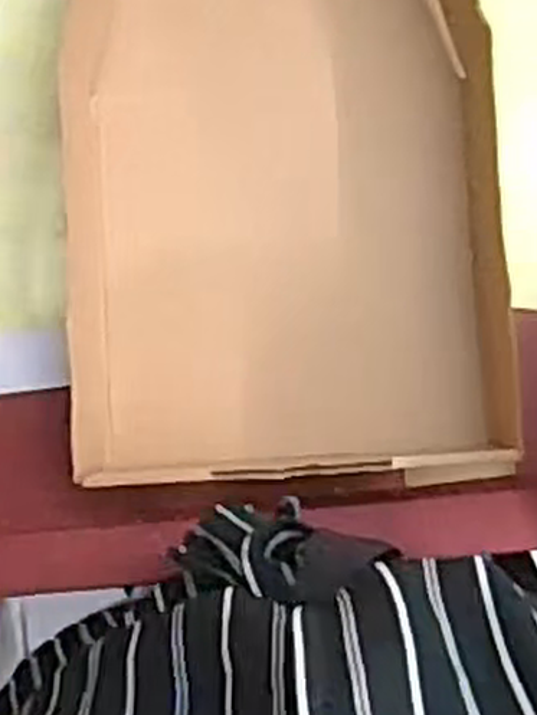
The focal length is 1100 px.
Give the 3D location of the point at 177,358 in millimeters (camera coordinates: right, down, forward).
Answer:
(-50, 1, 602)

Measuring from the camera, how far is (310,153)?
0.61 m

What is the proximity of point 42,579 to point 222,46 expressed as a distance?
315mm

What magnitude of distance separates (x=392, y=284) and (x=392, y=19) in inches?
5.81

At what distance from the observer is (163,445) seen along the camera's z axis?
0.58 m

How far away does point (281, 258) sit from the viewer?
610 mm

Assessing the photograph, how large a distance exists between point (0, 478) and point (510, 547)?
28.1 cm

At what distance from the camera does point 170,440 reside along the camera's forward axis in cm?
58.3

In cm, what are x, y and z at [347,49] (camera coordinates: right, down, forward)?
(4.4, -17.2, 60.3)

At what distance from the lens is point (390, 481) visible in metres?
0.60

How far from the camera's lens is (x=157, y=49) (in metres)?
0.61

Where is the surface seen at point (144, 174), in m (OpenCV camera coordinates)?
(-0.069, -0.102, 0.606)

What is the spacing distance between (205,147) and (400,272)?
5.11 inches

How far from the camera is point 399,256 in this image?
0.60m

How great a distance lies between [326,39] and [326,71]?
0.058 feet

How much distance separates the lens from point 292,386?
59.6 centimetres

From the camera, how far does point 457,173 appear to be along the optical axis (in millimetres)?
595

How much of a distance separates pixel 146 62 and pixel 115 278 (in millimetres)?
122
